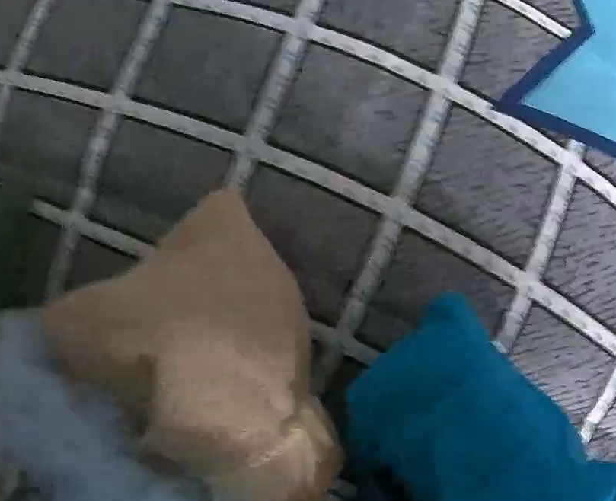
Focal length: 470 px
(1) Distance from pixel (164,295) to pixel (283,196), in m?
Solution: 0.041 metres or so.
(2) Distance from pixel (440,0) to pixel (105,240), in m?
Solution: 0.120 metres or so.
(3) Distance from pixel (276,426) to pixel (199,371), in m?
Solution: 0.021 metres or so.
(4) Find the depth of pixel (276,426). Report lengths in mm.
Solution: 96 millimetres, roughly.
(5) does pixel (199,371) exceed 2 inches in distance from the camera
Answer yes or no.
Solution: yes
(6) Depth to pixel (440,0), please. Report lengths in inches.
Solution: I'd estimate 4.8 inches.
